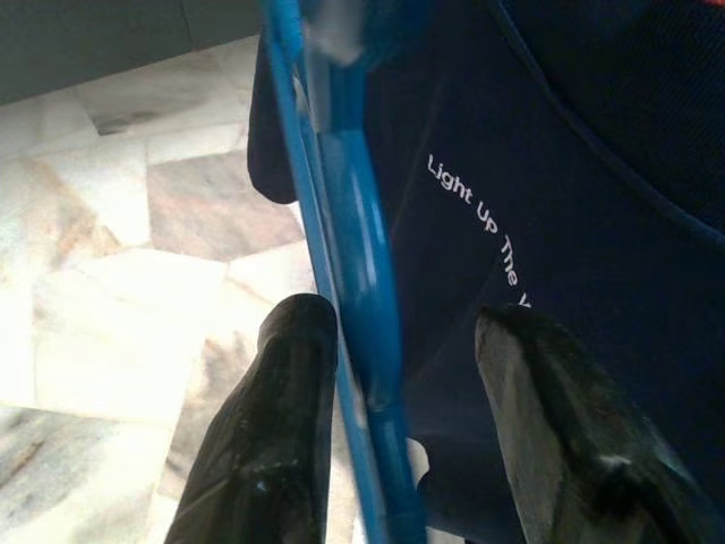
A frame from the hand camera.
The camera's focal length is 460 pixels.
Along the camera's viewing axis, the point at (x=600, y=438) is 2.5 inches out.
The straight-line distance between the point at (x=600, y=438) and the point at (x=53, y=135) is 45.4 inches.
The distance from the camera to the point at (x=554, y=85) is 6.7 inches.
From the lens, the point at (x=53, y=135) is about 37.2 inches away.
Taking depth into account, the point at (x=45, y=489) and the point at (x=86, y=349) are 8.5 inches apart.
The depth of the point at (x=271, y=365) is 2.8 inches.
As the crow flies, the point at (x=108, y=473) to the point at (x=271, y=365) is 31.7 inches.
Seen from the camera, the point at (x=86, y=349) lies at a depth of 31.0 inches.
